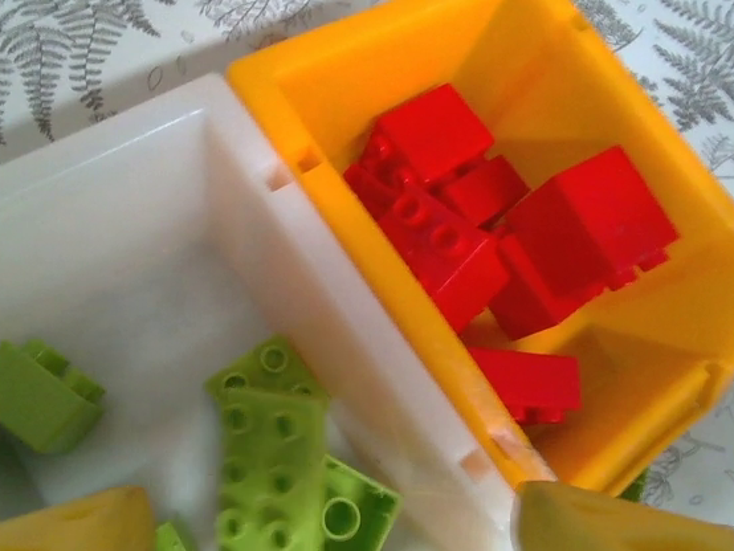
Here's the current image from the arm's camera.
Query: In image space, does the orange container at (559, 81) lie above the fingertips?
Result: Yes.
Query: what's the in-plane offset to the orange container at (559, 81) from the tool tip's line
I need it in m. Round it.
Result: 0.08 m right; 0.07 m up.
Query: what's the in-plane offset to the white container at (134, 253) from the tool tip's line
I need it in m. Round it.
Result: 0.07 m left; 0.01 m up.
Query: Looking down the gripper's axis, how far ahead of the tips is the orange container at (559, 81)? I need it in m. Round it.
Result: 0.13 m.
